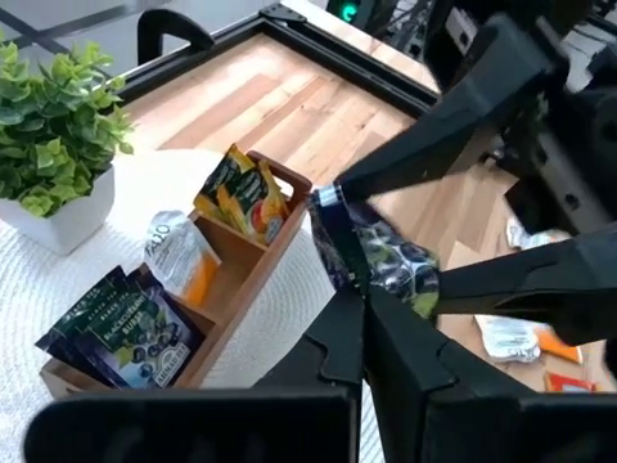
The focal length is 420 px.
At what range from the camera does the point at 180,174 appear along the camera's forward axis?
444 millimetres

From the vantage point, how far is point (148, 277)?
0.294 m

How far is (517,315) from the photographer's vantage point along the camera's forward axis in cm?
14.0

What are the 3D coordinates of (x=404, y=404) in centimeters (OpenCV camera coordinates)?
(1.6, 2.9, 6.9)

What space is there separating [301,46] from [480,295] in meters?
0.640

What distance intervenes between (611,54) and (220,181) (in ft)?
0.948

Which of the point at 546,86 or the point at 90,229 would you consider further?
the point at 90,229

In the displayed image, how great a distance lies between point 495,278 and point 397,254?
2.9 centimetres

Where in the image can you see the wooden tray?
[246,277]

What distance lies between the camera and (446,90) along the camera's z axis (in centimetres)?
19.3

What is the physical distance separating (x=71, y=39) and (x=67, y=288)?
213.2cm

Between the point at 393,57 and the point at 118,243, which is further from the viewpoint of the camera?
the point at 393,57

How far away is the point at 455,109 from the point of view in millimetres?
137

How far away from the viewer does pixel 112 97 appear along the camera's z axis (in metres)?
0.290

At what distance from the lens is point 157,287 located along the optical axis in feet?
0.973

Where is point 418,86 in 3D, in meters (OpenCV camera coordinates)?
(0.181, -0.238, 0.676)

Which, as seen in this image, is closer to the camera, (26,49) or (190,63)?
(190,63)

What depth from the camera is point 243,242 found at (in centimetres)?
35.5
